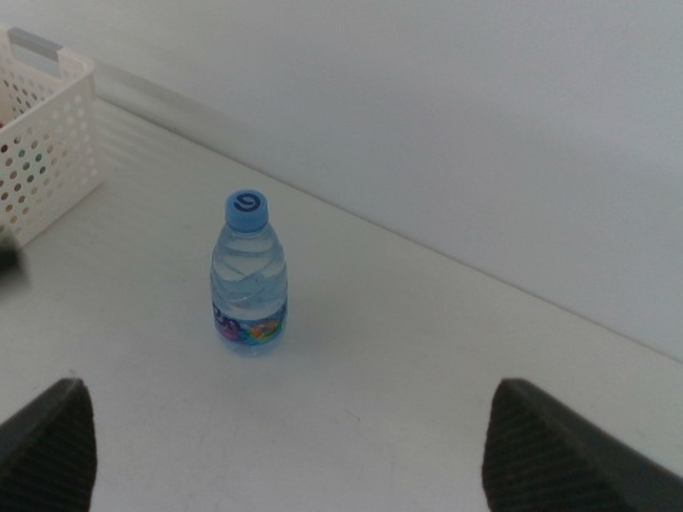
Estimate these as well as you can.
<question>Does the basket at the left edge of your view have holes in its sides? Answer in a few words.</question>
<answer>Yes, it does.</answer>
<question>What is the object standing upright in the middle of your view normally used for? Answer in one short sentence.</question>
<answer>It is normally used for holding drinking water.</answer>
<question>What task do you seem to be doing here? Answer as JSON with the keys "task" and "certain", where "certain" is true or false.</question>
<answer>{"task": "possibly picking up the bottle and putting it in the basket", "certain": false}</answer>
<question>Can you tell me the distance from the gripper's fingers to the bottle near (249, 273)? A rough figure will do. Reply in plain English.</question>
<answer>Distance from the claw tips to the bottle near (249, 273) is estimated at 379 mm.</answer>
